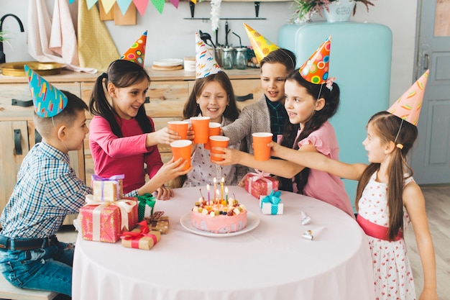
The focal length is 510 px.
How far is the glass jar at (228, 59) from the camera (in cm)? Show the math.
Endpoints: (228, 47), (228, 69)
True size: about 16.7 cm
Size in the image = 69 - 47 = 22 px
Depth = focal length * true size / size in the image = 510 * 16.7 / 22 = 387.1 cm
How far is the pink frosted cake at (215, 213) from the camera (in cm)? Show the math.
Endpoints: (191, 215), (247, 215)
True size: about 18.8 cm
Size in the image = 247 - 191 = 56 px
Depth = focal length * true size / size in the image = 510 * 18.8 / 56 = 171.2 cm
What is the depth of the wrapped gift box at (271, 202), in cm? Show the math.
Endpoints: (272, 190), (272, 215)
True size: about 9.2 cm
Size in the image = 215 - 190 = 25 px
Depth = focal length * true size / size in the image = 510 * 9.2 / 25 = 187.7 cm
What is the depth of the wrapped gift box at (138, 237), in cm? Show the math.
Endpoints: (120, 237), (160, 237)
True size: about 12.8 cm
Size in the image = 160 - 120 = 40 px
Depth = focal length * true size / size in the image = 510 * 12.8 / 40 = 163.2 cm
